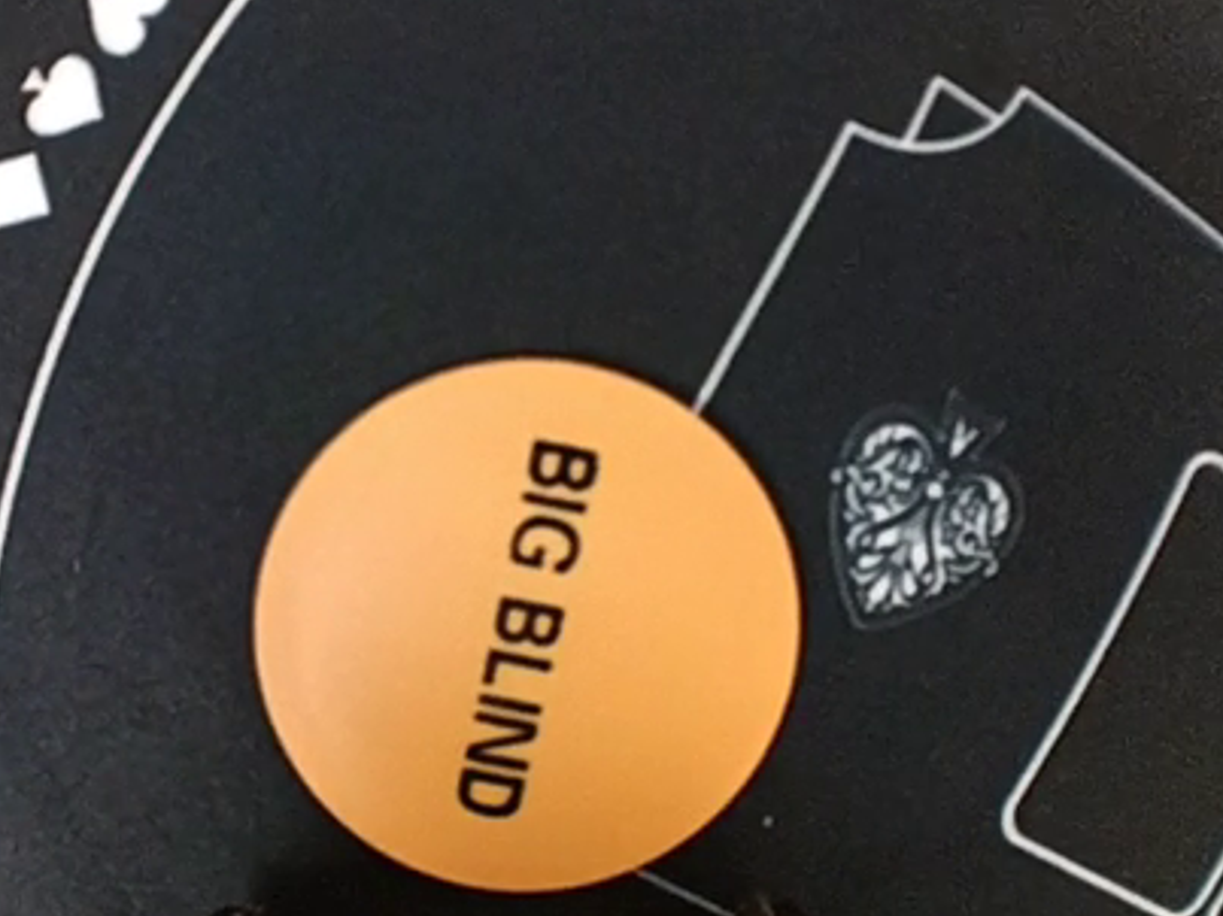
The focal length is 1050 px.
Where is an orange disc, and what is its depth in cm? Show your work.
Location: (526, 614)
Endpoints: (256, 624), (799, 624)
Apparent span = 799 − 256 = 543 px
Actual span ≈ 5.1 cm
Distance from the camera = focal length × actual span ÷ apparent span = 1050 × 5.1 ÷ 543 = 9.9 cm
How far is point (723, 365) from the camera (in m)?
0.10
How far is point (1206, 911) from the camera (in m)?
0.09
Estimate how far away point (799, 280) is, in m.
0.10
